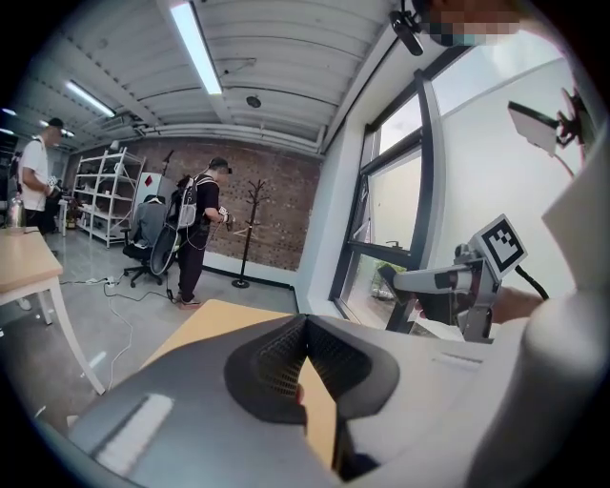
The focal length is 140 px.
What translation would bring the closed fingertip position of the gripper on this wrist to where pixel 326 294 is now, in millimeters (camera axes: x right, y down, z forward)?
(236, 511, 1447)

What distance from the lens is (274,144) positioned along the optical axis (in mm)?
2235

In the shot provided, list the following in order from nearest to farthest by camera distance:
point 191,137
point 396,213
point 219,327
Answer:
point 219,327 < point 396,213 < point 191,137

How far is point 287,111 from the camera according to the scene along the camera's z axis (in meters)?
1.775

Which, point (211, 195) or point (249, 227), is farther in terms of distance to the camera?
point (249, 227)

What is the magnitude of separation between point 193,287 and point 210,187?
104.4 centimetres

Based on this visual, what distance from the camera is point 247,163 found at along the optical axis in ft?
7.488

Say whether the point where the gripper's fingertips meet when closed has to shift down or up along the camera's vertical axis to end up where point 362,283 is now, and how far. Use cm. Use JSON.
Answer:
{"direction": "down", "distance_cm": 35.3}

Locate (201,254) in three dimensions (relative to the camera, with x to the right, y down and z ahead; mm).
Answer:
(-1046, 110, 1271)

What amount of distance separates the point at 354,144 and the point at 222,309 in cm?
192.0

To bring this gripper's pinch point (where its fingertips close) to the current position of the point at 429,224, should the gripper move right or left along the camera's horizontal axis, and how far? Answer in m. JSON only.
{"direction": "right", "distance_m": 0.593}

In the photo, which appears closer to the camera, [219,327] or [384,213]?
[219,327]

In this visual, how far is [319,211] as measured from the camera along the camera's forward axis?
1.886 m

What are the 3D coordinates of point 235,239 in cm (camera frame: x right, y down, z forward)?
(-122.8, -7.9, 241.3)

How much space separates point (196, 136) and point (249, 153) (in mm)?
1213

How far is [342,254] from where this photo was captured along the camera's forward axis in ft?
4.977

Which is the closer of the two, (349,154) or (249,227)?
(349,154)

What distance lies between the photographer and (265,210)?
7.989 ft

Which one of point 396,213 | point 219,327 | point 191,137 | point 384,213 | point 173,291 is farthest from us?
point 191,137

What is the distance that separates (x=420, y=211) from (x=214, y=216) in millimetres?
1522

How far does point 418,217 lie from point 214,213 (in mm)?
1504

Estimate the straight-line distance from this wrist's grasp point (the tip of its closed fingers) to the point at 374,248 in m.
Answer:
1.072

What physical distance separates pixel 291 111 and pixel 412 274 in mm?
2653

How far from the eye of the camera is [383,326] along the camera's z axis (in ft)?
3.032

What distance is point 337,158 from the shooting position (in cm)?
151.1

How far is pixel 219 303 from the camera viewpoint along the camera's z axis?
496 mm

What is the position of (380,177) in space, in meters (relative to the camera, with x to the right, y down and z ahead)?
(0.759, -0.665, 1.261)
